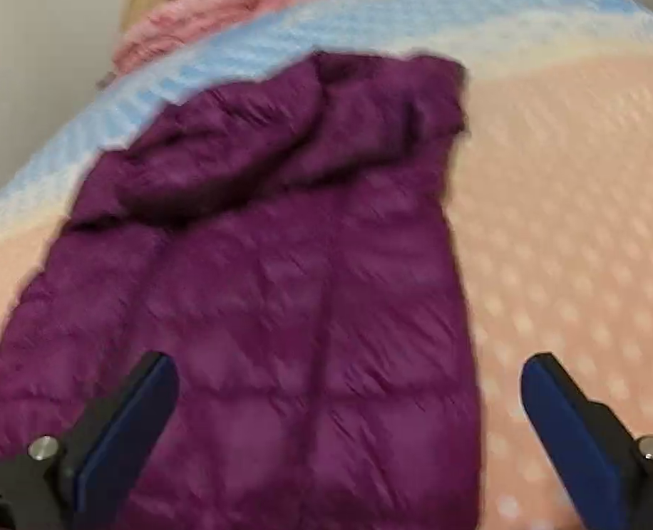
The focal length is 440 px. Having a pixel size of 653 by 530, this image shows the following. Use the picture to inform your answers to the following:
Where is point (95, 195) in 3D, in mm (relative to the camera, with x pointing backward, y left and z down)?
(-431, 260, -73)

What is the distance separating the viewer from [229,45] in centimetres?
98.5

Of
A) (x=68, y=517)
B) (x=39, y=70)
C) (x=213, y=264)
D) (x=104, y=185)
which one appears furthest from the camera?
(x=39, y=70)

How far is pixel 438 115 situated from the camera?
0.310 meters

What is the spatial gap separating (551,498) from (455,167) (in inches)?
8.96

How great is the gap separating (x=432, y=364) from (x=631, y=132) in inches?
9.19

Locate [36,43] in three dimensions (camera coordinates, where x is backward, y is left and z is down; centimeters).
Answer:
(-179.1, 166.3, -119.8)

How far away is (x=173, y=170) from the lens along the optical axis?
32.8cm

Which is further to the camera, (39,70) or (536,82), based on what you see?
(39,70)

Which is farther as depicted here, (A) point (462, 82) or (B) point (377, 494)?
(A) point (462, 82)

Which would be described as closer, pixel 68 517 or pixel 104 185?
pixel 68 517

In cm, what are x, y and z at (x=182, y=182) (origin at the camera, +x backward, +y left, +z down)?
(-32.1, 11.3, -6.4)

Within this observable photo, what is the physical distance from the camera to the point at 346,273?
0.235m

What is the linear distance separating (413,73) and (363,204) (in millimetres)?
174

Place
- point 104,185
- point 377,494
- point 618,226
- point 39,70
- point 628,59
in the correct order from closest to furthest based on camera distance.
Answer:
point 377,494 < point 618,226 < point 628,59 < point 104,185 < point 39,70

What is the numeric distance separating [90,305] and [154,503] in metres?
0.182

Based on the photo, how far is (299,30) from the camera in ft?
2.706

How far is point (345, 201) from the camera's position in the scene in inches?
11.03

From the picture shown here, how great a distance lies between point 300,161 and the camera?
0.324m

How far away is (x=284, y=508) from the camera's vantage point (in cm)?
15.8

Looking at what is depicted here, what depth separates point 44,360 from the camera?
0.281 metres

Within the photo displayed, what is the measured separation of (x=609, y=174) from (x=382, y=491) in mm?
226

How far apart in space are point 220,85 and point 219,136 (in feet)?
0.307
